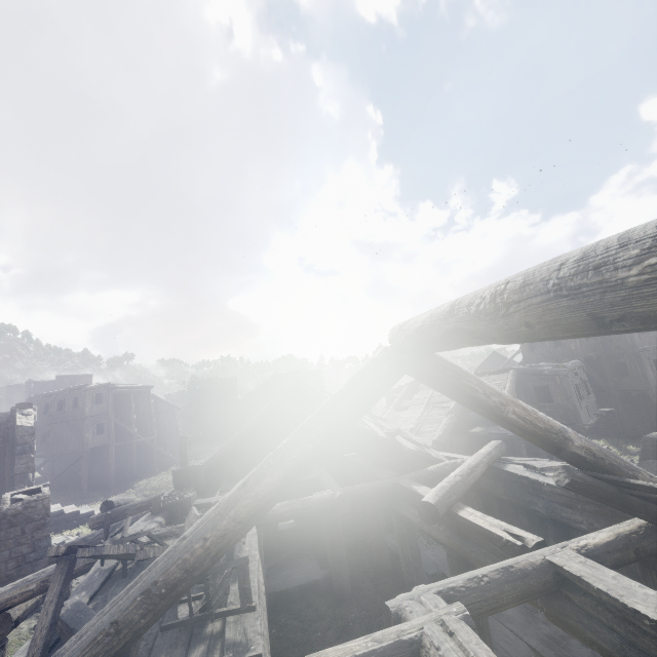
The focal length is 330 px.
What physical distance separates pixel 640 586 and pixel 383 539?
8339 mm

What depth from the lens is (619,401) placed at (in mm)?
23047

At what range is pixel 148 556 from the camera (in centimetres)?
385

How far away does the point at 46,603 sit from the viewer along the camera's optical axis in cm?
375

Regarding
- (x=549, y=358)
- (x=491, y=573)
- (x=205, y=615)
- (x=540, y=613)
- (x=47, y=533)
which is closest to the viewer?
(x=205, y=615)

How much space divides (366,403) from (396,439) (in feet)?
20.8

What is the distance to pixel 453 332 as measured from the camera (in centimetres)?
273

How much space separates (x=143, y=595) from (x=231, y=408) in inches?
1272

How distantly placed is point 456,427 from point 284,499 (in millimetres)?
11895

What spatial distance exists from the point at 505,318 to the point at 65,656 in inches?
178

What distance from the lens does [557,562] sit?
4.10 m

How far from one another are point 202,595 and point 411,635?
8.65 feet

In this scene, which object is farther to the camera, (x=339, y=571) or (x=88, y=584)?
(x=339, y=571)

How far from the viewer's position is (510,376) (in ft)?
58.4

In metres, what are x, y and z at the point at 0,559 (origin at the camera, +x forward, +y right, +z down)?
(11.08, -11.06, 7.81)

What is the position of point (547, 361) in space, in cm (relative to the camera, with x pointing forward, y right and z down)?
(2584, 1724, 262)

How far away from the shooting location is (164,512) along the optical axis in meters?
8.48

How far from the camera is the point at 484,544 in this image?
5441 millimetres

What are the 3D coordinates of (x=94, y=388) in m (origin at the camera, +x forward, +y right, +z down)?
(31.11, -22.12, 5.69)

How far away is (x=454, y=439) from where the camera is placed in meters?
16.5

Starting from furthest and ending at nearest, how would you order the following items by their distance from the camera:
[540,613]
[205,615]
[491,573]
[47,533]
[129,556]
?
[47,533]
[540,613]
[129,556]
[491,573]
[205,615]

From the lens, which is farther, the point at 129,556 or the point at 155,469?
the point at 155,469

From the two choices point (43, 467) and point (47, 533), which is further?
point (43, 467)
